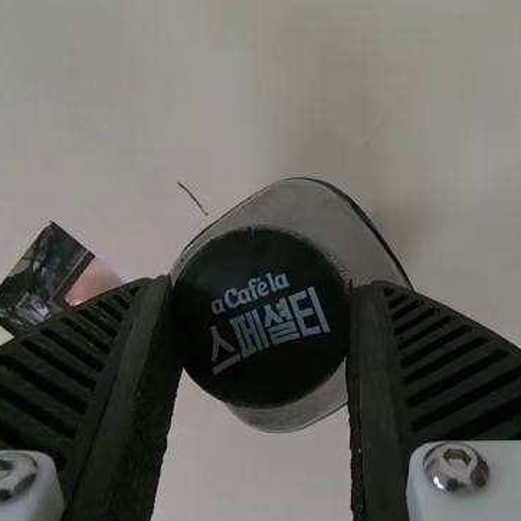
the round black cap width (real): 3 cm
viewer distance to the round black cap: 11 cm
